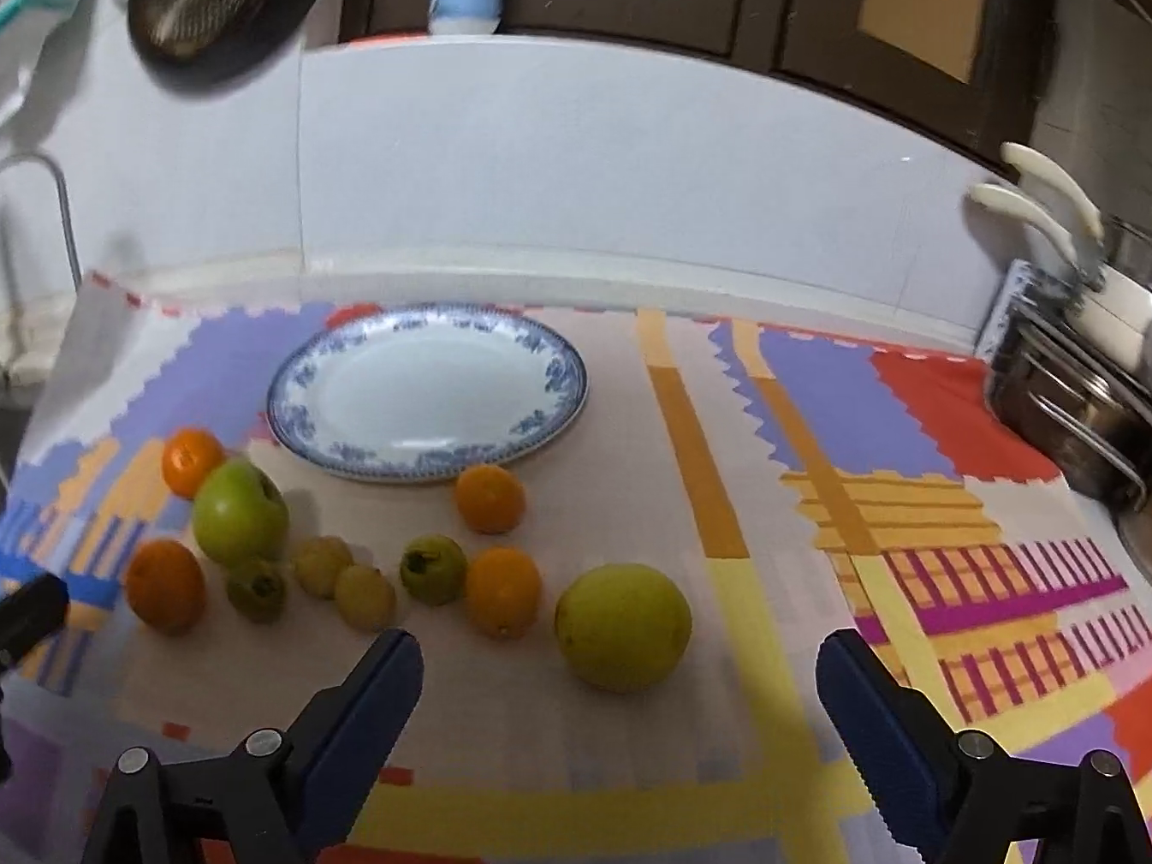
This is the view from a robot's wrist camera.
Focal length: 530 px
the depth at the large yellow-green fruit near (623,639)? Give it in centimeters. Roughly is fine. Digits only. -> 17
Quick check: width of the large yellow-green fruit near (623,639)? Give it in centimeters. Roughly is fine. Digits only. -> 5
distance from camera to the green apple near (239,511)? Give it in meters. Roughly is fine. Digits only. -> 0.18
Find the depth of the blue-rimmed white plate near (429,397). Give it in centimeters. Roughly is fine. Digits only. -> 32
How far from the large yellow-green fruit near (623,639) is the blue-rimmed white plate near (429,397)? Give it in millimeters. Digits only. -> 221
